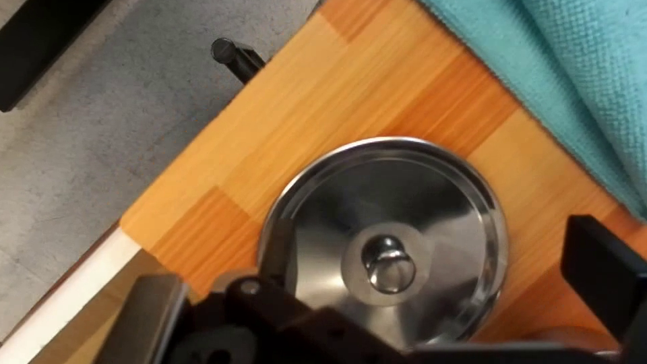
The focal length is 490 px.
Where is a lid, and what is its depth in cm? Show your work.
Pixel: (436, 201)
Endpoints: (287, 184), (502, 287)
Apparent span = √((502 − 287)² + (287 − 184)²) = 238 px
True span ≈ 9.4 cm
Depth = focal length × true span / apparent span = 490 × 9.4 / 238 = 19.4 cm
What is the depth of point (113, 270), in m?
0.197
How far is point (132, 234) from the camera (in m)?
0.183
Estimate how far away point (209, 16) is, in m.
0.706
